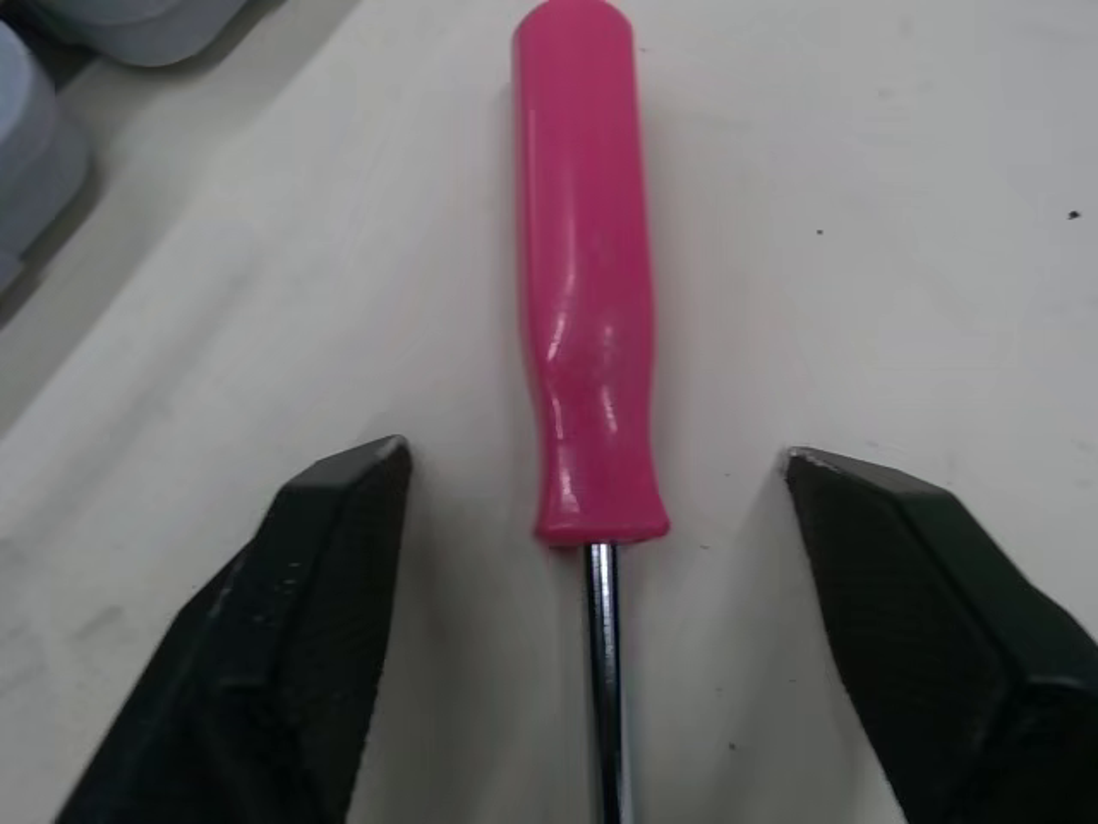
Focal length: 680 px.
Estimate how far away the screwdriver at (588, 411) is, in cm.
9.7
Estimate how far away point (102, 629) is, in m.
0.10
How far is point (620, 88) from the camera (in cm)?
10.3
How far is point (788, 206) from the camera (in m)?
0.12
